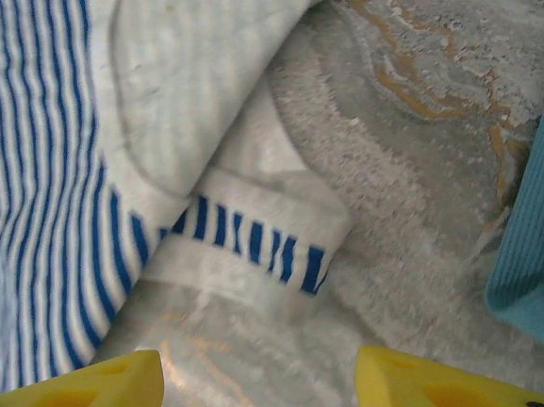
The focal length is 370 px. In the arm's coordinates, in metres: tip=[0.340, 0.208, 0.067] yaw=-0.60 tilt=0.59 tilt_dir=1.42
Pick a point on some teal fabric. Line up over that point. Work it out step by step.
Teal fabric: pixel (520, 263)
Spot straight below the gripper: (293, 329)
Gap right in the image ~ 0.072 m
Gap up in the image ~ 0.024 m
Image right, in the arm's axes = (cos(yaw), sin(yaw)) = (cos(-0.60), sin(-0.60)) = (0.825, -0.565)
Image up, in the arm's axes = (-sin(yaw), cos(yaw)) = (0.565, 0.825)
Move = gap right * image right + gap up * image up = 0.072 * (0.825, -0.565) + 0.024 * (0.565, 0.825) = (0.073, -0.021) m
Target = tip + move = (0.340, 0.208) + (0.073, -0.021) = (0.413, 0.187) m
Length of the move = sqrt(0.073**2 + (-0.021)**2) = 0.076 m
Lined up before the move (within 0.02 m)? 0.076 >= 0.02, so no
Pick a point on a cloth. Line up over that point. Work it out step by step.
Cloth: pixel (95, 108)
Spot straight below the gripper: (293, 329)
Gap right in the image ~ -0.087 m
Gap up in the image ~ 0.095 m
Image right, in the arm's axes = (cos(yaw), sin(yaw)) = (cos(-0.60), sin(-0.60)) = (0.825, -0.565)
Image up, in the arm's axes = (-sin(yaw), cos(yaw)) = (0.565, 0.825)
Move = gap right * image right + gap up * image up = -0.087 * (0.825, -0.565) + 0.095 * (0.565, 0.825) = (-0.018, 0.128) m
Target = tip + move = (0.340, 0.208) + (-0.018, 0.128) = (0.322, 0.336) m
Length of the move = sqrt((-0.018)**2 + 0.128**2) = 0.129 m
Lined up before the move (within 0.02 m)? 0.129 >= 0.02, so no
